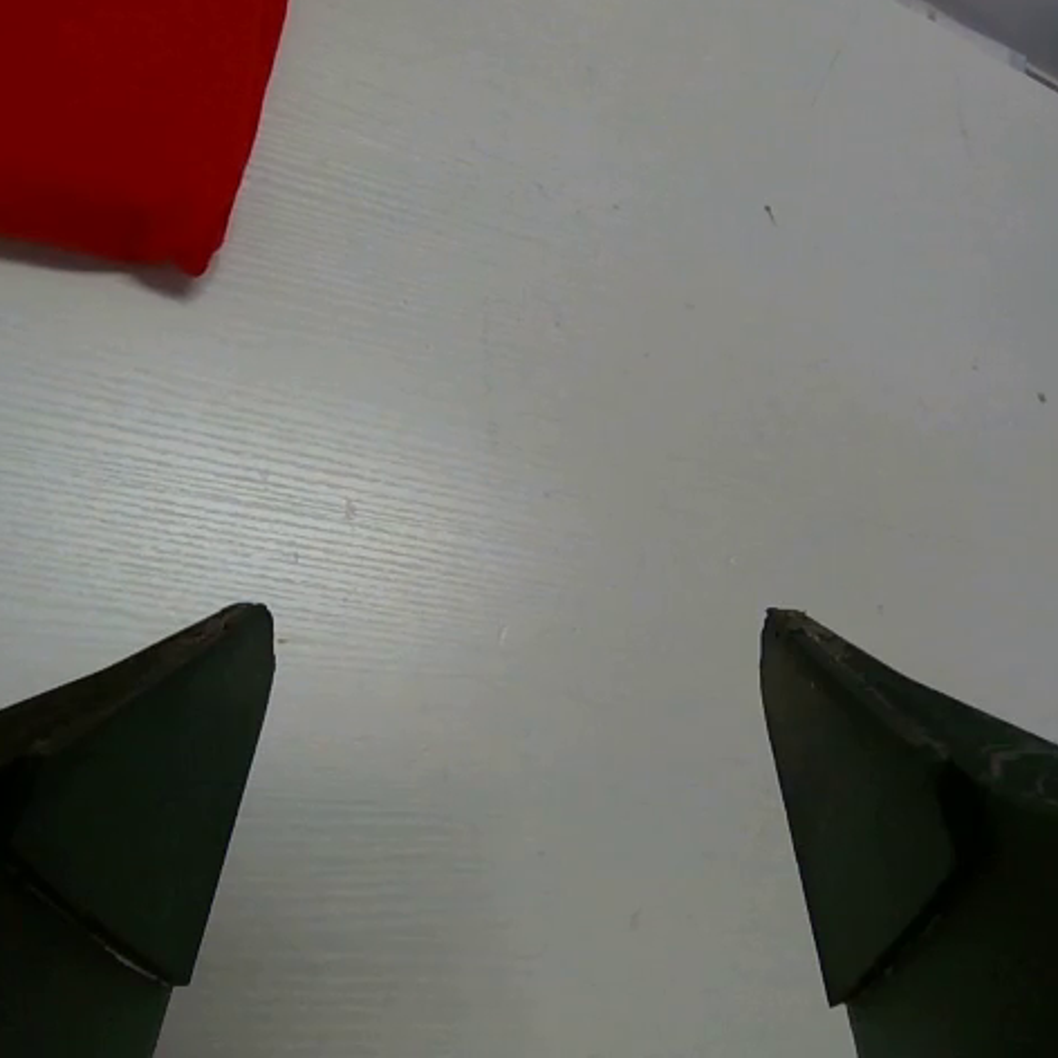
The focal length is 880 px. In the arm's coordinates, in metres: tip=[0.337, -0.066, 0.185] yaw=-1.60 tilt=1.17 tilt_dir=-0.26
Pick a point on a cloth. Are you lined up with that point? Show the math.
Cloth: at (79, 117)
Spot straight below the gripper: (296, 679)
Error right in the picture: about -0.085 m
Error up in the picture: about 0.170 m
Picture right, in the arm's axes = (cos(yaw), sin(yaw)) = (cos(-1.60), sin(-1.60)) = (-0.029, -1.000)
Picture up, in the arm's axes = (-sin(yaw), cos(yaw)) = (1.000, -0.029)
Move = error right * picture right + error up * picture up = -0.085 * (-0.029, -1.000) + 0.170 * (1.000, -0.029) = (0.172, 0.080) m
Target = tip + move = (0.337, -0.066) + (0.172, 0.080) = (0.509, 0.014) m
Length of the move = sqrt(0.172^2 + 0.080^2) = 0.190 m
Lined up (within 0.02 m)? 0.190 >= 0.02, so no
